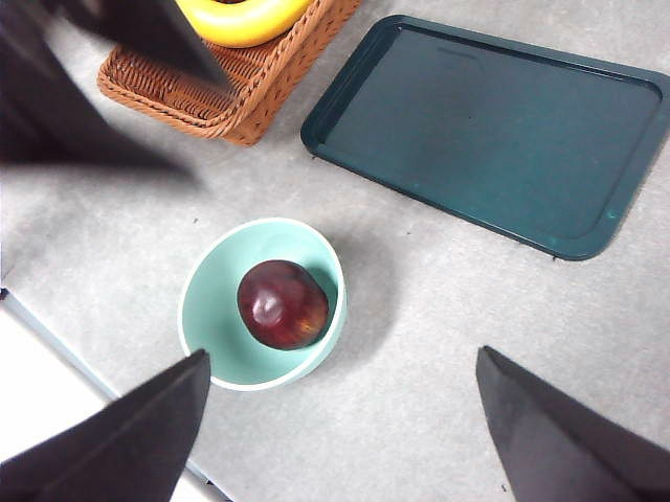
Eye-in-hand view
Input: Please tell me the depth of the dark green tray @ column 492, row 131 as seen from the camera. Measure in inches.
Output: 14.7 inches.
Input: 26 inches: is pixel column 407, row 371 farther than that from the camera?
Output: No.
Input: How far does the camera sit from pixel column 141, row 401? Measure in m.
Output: 0.093 metres.
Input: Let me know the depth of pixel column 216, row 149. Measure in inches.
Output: 18.0 inches.
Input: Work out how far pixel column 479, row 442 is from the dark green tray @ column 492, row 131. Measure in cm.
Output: 23.1 centimetres.
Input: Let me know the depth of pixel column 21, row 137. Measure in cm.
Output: 14.3 centimetres.
